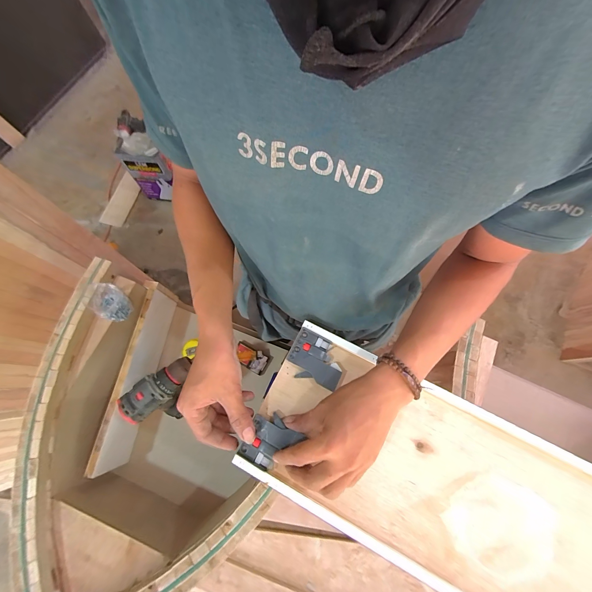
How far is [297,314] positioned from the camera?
1.291ft

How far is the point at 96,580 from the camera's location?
0.466 m

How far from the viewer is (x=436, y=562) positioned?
0.299 metres

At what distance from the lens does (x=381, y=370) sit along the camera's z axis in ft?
0.958

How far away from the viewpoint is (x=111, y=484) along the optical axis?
61.5cm

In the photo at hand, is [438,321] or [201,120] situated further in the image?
[438,321]

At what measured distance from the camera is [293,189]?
0.738 ft

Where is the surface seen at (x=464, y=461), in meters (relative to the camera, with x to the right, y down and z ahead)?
(0.203, 0.200, 0.327)

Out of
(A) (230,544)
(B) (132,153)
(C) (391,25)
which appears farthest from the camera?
(B) (132,153)

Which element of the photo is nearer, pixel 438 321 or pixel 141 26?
pixel 141 26

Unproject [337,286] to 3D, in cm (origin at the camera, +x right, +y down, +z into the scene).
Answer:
(5.1, -1.2, 33.0)

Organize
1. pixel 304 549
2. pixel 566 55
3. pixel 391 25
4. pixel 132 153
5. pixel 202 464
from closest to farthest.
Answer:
pixel 391 25 < pixel 566 55 < pixel 202 464 < pixel 304 549 < pixel 132 153

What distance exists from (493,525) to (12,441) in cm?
119.5

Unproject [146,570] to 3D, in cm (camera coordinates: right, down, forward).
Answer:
(-25.5, 46.9, 46.2)

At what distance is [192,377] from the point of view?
0.310m

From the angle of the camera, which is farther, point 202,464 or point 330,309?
point 202,464

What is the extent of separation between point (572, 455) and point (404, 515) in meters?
0.233

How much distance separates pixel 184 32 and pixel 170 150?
16.9 centimetres

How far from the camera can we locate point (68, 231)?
0.674 m

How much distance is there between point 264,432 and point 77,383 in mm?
489

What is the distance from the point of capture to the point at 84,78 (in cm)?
195.6

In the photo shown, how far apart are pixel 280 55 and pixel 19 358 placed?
933mm

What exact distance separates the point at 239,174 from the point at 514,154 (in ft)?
0.620
